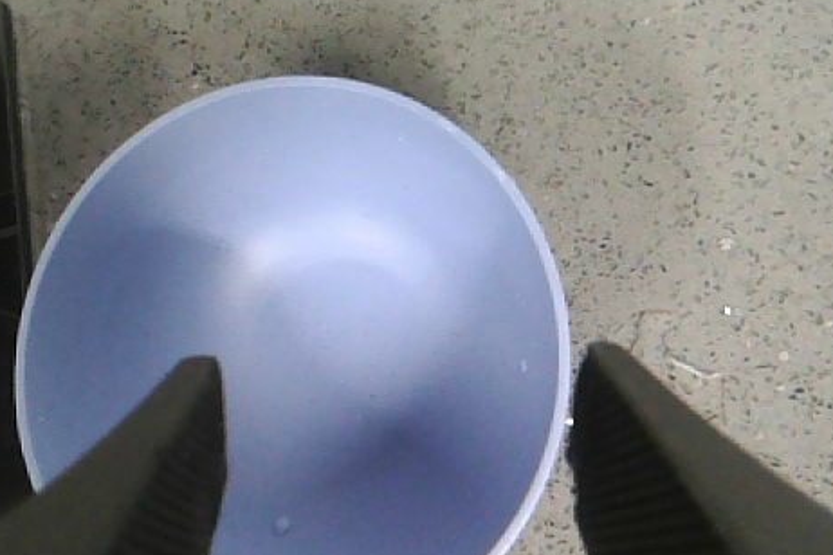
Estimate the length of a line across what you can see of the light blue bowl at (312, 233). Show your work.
Actual size ≈ 15.0 cm
Edges: (18, 351), (568, 351)
Size in pixels = 568 - 18 = 550 px
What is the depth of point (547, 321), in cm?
23.3
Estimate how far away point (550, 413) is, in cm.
22.6
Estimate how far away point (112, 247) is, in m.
0.269
